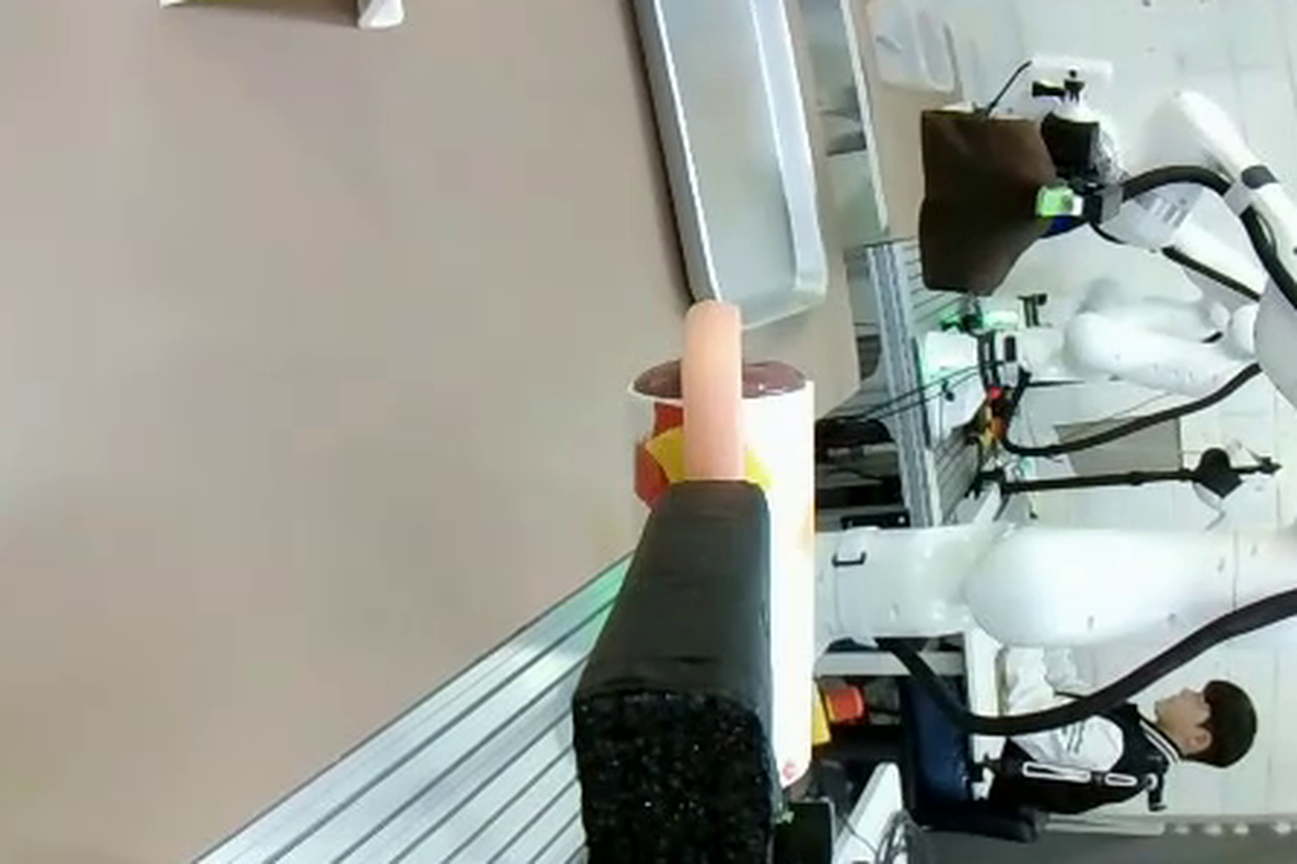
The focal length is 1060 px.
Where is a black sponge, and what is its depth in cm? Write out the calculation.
Position in the image: (681, 789)
Edges: (589, 840), (772, 834)
Size in pixels = √((772 − 589)² + (840 − 834)²) = 183 px
Real size ≈ 1.8 cm
Depth = focal length × real size / size in pixels = 1060 × 1.8 / 183 = 10.4 cm
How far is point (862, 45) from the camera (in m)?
1.946
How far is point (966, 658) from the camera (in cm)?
216.2
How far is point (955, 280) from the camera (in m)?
0.875
